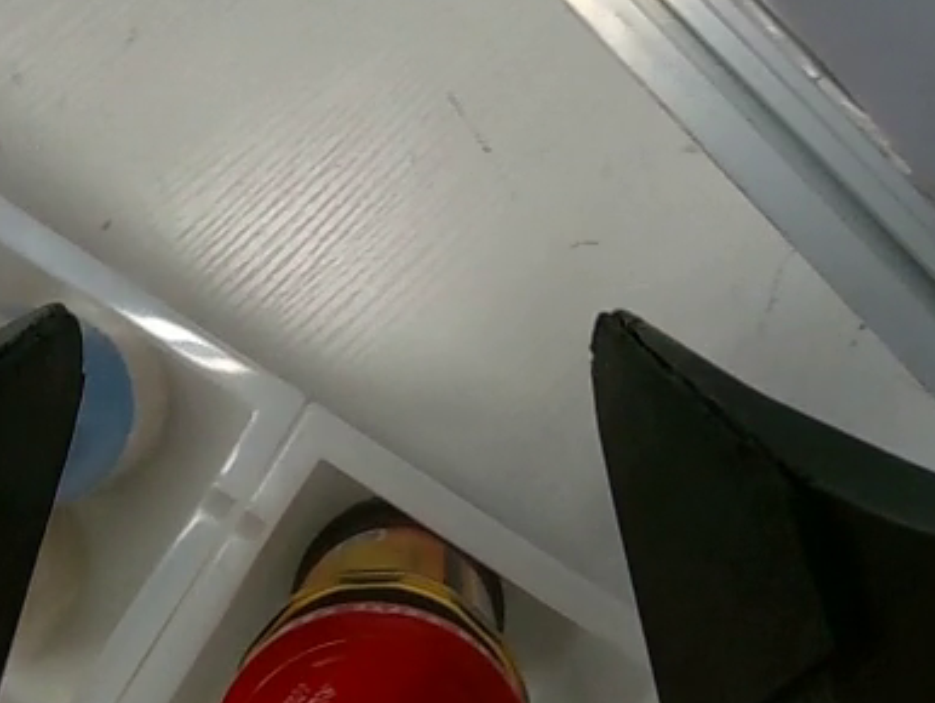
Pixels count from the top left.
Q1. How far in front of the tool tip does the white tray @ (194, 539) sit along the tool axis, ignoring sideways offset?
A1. 1.2 centimeters

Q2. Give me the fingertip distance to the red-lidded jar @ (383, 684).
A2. 7.9 centimeters

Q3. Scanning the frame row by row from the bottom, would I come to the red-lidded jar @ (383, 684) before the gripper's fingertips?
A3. yes

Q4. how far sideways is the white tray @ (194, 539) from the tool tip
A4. 4.2 centimeters left

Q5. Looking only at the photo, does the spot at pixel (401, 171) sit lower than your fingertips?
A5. no

